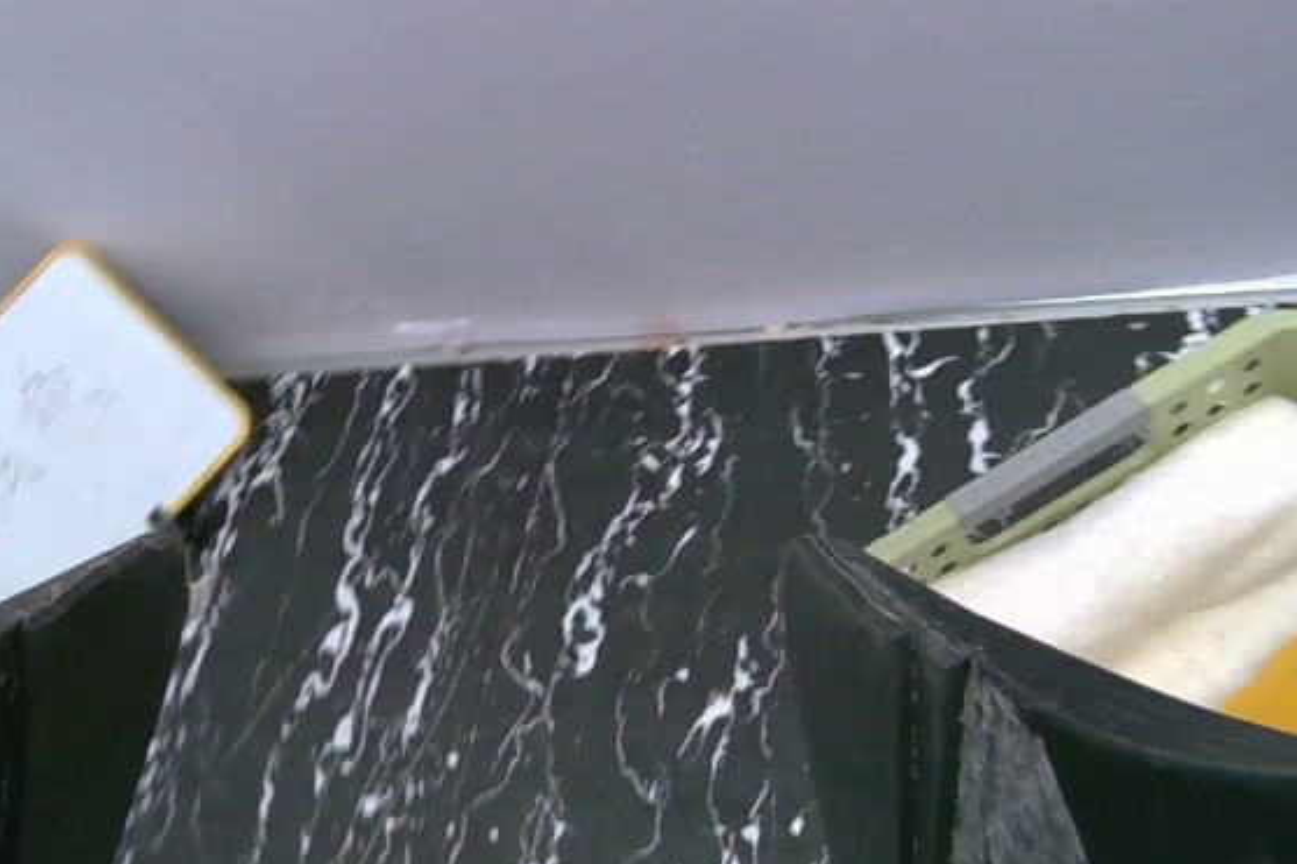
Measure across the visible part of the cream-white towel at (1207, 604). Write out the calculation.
Physical size ≈ 8.1 cm
Endpoints: (1134, 477), (1250, 679)
Size in pixels = √((1250 − 1134)² + (679 − 477)²) = 233 px
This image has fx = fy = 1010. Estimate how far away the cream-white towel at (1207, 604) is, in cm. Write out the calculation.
Distance from the camera = focal length × physical size ÷ size in pixels = 1010 × 8.1 ÷ 233 = 35.1 cm
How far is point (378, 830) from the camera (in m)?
0.545
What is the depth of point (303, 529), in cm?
68.4
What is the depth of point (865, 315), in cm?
55.0
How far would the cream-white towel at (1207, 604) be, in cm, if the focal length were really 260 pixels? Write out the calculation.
Distance from the camera = focal length × physical size ÷ size in pixels = 260 × 8.1 ÷ 233 = 9.0 cm
